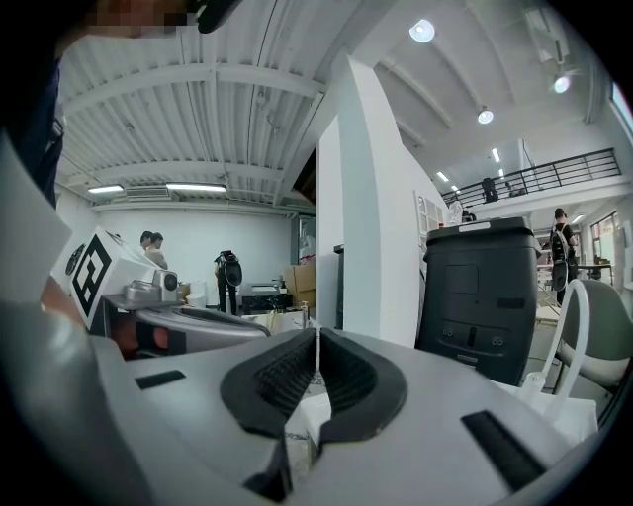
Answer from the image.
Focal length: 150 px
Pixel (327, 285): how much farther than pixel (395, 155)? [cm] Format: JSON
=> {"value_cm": 85}
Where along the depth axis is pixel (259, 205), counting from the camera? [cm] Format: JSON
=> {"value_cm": 365}
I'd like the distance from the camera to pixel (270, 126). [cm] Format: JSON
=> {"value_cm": 157}
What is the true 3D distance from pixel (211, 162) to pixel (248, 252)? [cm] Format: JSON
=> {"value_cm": 217}
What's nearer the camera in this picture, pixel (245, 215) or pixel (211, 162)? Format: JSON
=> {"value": "pixel (211, 162)"}
